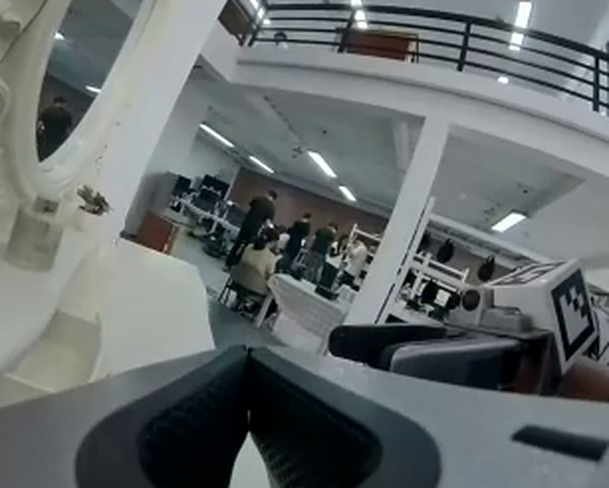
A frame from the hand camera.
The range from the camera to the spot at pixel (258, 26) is 3.2 m.
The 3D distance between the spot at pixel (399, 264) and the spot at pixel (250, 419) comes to 2.5 m.
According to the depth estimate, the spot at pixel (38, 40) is 0.2 m from the camera.
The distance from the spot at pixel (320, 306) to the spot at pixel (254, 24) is 3.6 m.
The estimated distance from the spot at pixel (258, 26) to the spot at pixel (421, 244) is 3.3 m.
